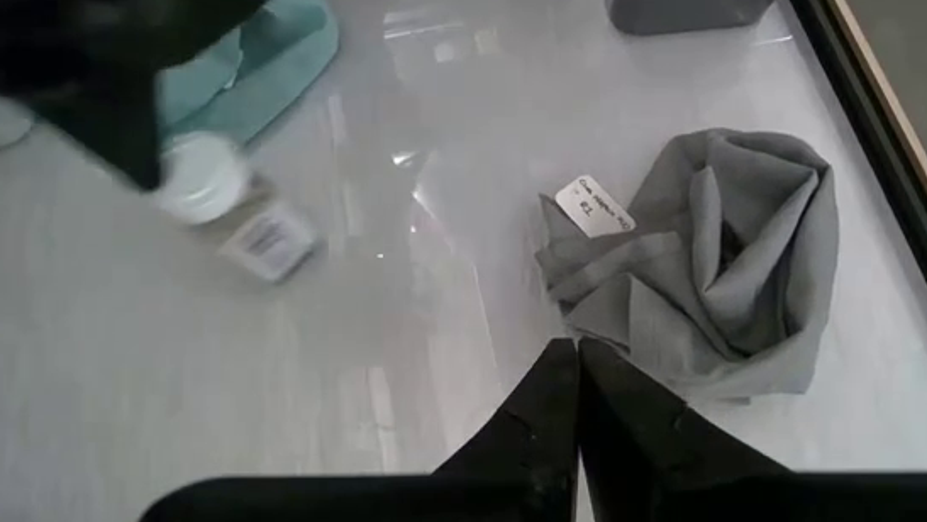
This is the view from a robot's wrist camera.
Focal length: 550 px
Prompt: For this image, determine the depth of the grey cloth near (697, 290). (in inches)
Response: about 11 inches

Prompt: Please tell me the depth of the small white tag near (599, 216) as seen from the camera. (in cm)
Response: about 36 centimetres

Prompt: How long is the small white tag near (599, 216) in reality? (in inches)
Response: about 2 inches

